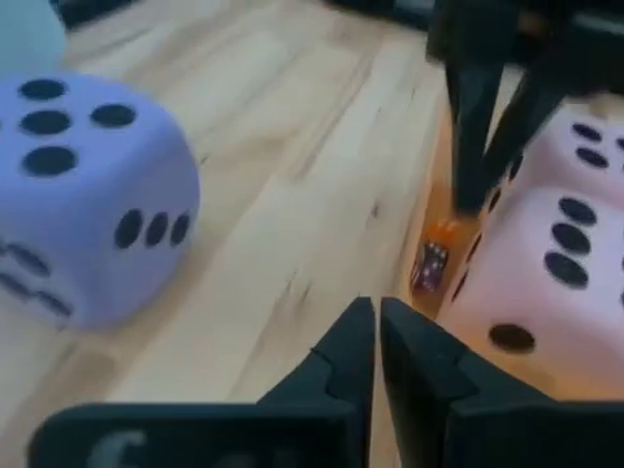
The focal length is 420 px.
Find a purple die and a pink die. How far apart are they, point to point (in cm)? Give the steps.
Purple die: pixel (63, 187), depth ≈ 13.9 cm
Pink die: pixel (575, 307), depth ≈ 14.3 cm
Gap in the image plane ≈ 17.7 cm
Depth gap = 14.3 - 13.9 = 0.4 cm
Straight-line distance = √(gap in the image plane² + depth gap²) = √(17.7² + 0.4²) = 17.7 cm
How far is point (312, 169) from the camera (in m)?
0.293
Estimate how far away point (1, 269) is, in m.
0.164
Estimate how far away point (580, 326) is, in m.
0.142
